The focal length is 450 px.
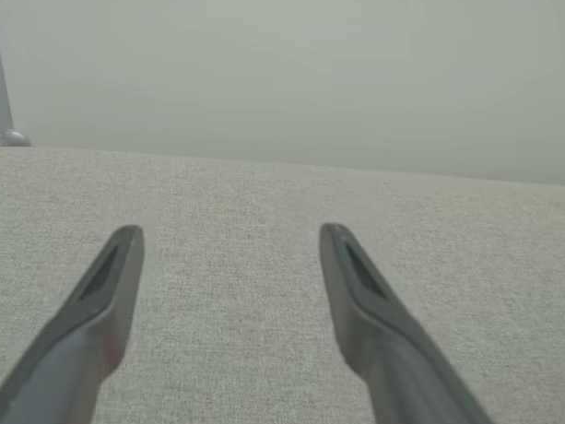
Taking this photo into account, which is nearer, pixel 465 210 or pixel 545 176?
pixel 465 210

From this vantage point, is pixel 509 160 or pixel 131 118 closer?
pixel 131 118

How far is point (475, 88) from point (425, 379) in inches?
27.32

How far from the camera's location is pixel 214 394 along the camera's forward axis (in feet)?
0.792

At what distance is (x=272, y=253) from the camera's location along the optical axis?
1.114 feet

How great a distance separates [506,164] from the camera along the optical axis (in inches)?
30.27

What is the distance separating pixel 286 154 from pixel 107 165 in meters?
0.353

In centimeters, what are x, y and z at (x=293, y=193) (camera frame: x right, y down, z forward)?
(0.9, -1.8, 42.3)

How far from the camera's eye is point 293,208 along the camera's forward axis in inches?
15.53

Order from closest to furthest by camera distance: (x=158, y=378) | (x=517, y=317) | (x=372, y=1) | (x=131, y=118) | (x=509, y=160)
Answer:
(x=158, y=378), (x=517, y=317), (x=372, y=1), (x=131, y=118), (x=509, y=160)

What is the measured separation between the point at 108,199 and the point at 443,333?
0.890 feet

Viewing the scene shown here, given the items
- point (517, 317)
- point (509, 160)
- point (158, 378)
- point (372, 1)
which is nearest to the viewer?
point (158, 378)

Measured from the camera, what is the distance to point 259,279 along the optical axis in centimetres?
31.4

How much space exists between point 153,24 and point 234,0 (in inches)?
4.46

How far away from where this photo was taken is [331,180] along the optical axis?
1.505 ft

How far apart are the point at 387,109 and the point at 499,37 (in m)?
0.166

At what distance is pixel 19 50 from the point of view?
0.585m

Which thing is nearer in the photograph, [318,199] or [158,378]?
[158,378]

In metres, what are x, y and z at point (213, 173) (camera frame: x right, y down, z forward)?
(-0.068, -0.038, 0.433)

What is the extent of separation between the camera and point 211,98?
2.143 feet

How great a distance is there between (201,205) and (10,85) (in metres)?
0.452

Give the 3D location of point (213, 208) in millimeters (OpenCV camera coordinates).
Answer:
(-59, -3, 374)

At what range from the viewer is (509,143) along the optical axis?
74.6 cm
